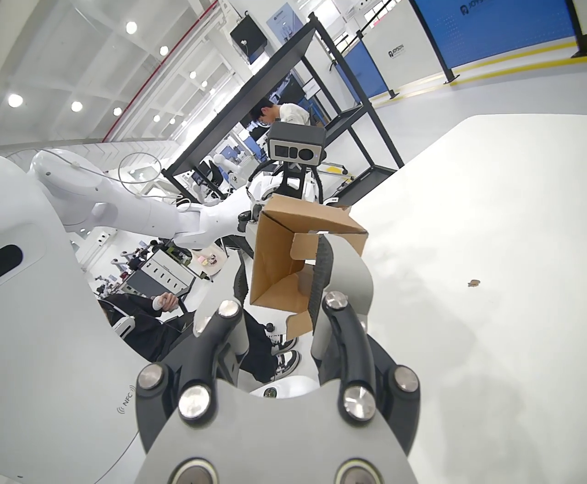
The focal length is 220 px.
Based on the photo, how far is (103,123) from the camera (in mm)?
4791

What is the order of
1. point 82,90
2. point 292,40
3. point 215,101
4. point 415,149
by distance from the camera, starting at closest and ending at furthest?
1. point 292,40
2. point 415,149
3. point 82,90
4. point 215,101

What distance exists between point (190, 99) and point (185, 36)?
120.3cm

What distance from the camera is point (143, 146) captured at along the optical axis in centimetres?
492.2

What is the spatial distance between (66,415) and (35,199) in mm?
270

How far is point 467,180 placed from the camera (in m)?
0.394

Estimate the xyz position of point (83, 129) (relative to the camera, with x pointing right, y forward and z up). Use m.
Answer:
(-4.244, 4.562, 2.392)

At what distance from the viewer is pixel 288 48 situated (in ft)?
2.508

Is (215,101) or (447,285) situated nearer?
(447,285)

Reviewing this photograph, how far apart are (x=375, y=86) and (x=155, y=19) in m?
4.160

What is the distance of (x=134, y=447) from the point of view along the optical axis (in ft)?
0.918

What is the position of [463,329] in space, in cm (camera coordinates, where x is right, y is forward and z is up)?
(21.1, 24.2, -10.3)

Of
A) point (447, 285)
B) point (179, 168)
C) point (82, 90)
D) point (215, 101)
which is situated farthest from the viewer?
point (215, 101)

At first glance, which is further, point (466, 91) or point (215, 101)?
point (215, 101)

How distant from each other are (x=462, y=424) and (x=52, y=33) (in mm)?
5466

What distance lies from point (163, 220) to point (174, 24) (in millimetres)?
5900

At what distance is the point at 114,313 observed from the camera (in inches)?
37.01

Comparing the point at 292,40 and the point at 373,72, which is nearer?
the point at 292,40

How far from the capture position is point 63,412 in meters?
0.242

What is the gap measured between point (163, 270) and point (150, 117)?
4561mm

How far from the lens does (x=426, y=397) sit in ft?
0.731

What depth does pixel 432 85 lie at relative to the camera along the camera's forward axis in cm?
245.6

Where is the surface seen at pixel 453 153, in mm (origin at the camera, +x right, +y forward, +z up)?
(397, 481, 198)
